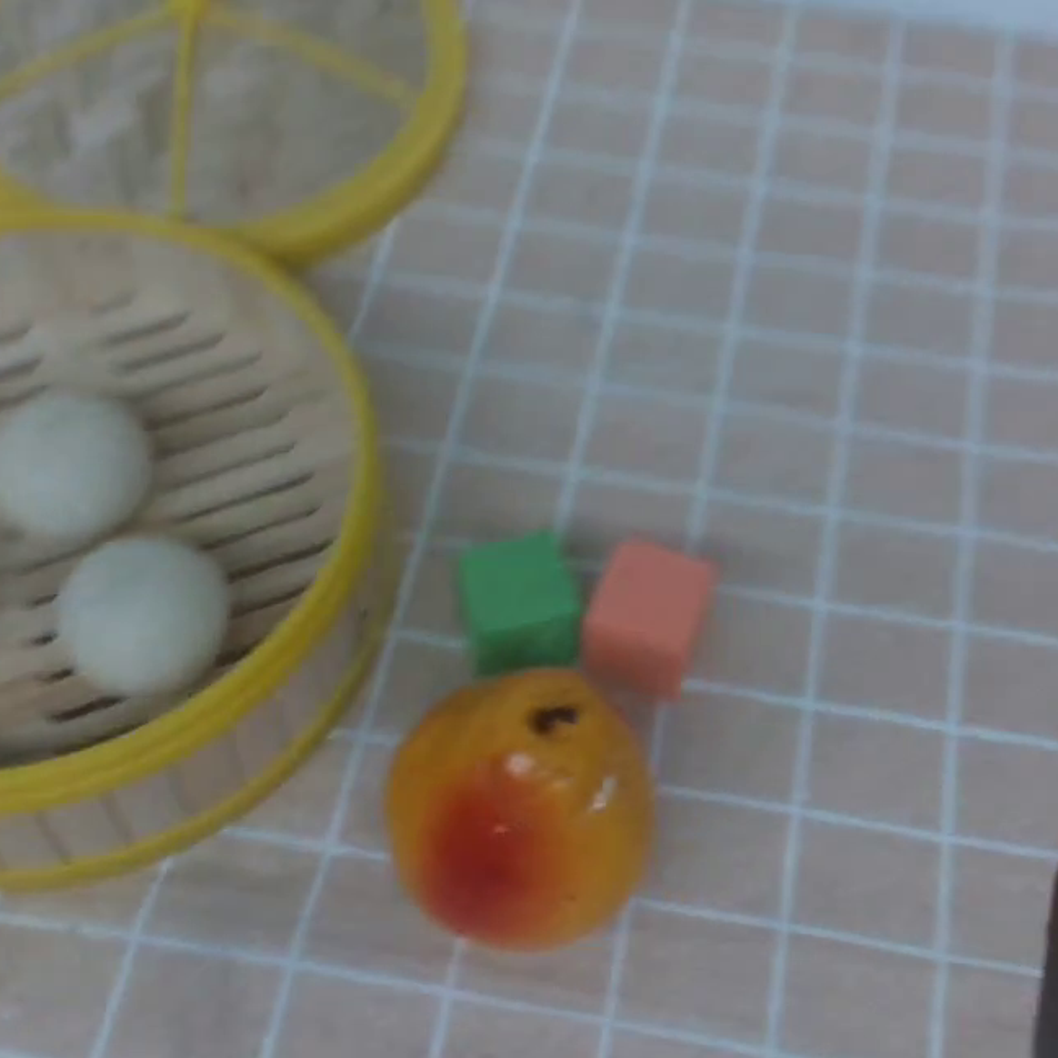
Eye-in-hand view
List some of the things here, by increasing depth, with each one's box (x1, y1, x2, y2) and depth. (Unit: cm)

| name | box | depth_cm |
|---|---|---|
| orange pumpkin | [387, 669, 653, 950] | 40.0 |
| white egg | [56, 537, 232, 696] | 44.6 |
| pink block | [583, 539, 717, 700] | 47.7 |
| green block | [457, 532, 583, 676] | 48.0 |

